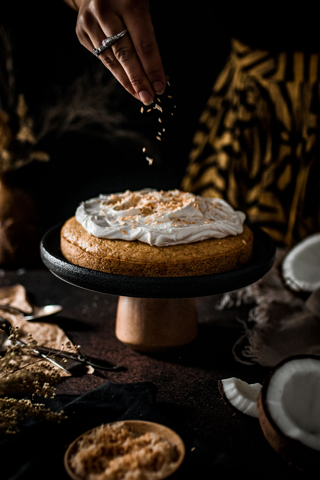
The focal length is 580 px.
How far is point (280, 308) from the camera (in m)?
0.83
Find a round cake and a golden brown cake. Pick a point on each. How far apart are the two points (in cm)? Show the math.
Round cake: pixel (157, 235), depth ≈ 64.4 cm
Golden brown cake: pixel (154, 254), depth ≈ 63.8 cm
Difference across the image ≈ 2.1 cm
Depth difference = 64.4 - 63.8 = 0.6 cm
Straight-line distance = √(difference across the image² + depth difference²) = √(2.1² + 0.6²) = 2.2 cm
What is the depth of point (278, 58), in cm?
94.1
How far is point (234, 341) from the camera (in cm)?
76.3
